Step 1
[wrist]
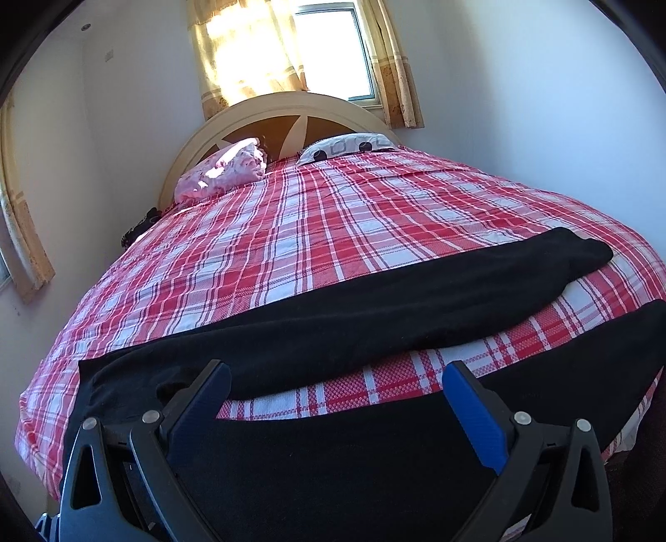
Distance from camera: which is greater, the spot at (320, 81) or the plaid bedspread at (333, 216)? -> The spot at (320, 81)
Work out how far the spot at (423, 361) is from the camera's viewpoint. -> Roughly 7.4 inches
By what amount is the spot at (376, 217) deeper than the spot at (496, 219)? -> Roughly 4.3 inches
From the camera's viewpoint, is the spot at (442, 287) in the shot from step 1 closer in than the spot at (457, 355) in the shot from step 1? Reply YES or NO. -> NO
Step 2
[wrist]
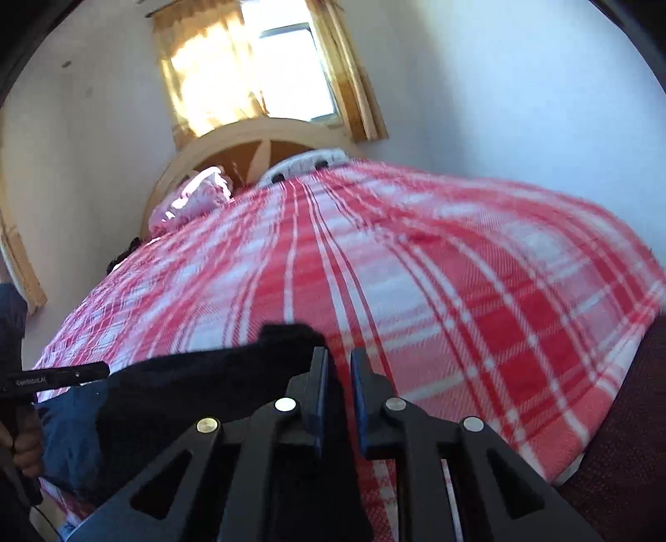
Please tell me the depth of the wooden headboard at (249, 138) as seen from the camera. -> Roughly 58.7 inches
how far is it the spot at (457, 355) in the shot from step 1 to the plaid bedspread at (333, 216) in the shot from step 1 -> Roughly 16.9 inches
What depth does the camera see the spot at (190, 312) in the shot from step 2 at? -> Roughly 10.4 inches
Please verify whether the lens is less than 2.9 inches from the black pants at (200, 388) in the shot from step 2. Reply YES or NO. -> NO
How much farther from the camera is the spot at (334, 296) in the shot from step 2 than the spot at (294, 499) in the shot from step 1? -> 3.4 inches
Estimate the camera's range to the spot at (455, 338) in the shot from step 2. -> Roughly 6.0 inches
